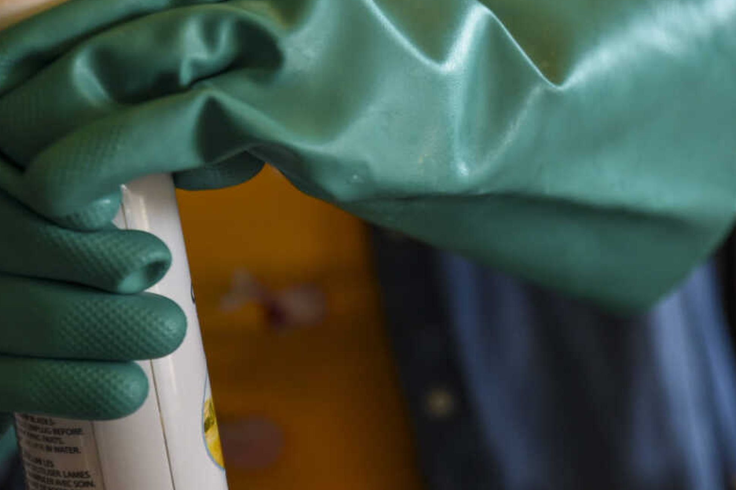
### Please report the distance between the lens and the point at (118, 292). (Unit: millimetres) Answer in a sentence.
That's 559 millimetres.

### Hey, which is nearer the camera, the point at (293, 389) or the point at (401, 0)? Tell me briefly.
Should be the point at (401, 0).

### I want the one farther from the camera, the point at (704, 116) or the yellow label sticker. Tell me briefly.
The point at (704, 116), by depth.

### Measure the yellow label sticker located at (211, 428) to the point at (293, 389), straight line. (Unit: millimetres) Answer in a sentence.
I get 273 millimetres.

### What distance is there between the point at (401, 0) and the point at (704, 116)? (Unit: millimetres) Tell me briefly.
~164 millimetres

